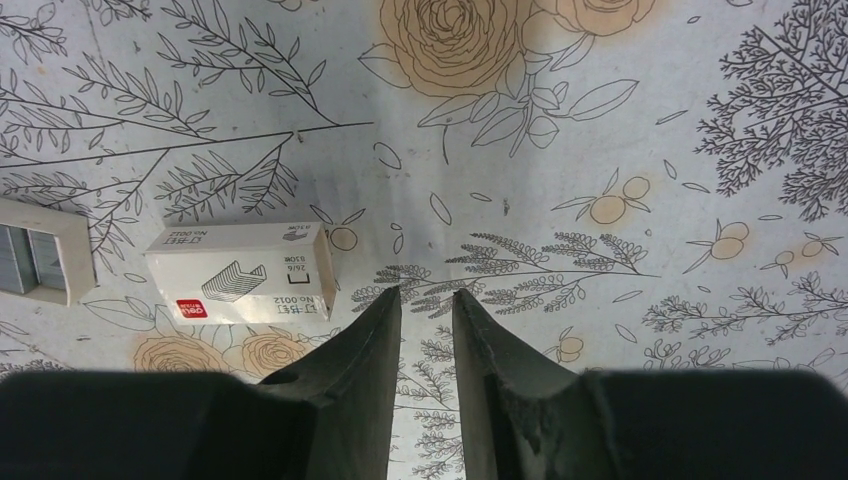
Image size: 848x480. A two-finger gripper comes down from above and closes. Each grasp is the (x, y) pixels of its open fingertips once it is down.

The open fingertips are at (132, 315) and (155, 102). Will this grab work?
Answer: No

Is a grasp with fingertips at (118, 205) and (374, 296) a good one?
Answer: Yes

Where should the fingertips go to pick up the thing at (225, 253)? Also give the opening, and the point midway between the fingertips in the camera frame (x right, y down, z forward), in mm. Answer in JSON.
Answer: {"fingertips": [[231, 193], [270, 326]], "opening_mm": 54, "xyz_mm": [-61, 7, 150]}

